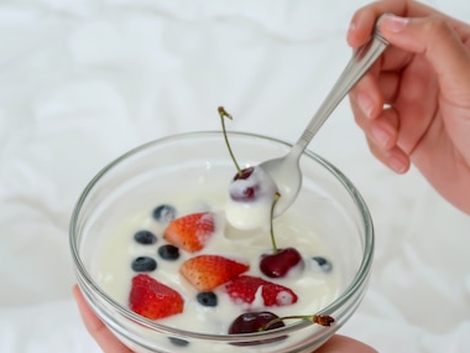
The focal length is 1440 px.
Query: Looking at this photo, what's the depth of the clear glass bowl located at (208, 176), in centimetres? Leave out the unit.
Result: 80.7
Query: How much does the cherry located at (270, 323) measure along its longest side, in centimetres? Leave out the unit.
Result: 5.0
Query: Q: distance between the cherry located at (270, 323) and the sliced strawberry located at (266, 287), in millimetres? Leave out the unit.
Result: 39
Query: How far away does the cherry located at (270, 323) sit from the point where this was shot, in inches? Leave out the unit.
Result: 26.5
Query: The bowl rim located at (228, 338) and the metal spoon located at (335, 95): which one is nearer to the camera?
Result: bowl rim
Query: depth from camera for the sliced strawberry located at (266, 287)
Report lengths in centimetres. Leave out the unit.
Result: 70.9
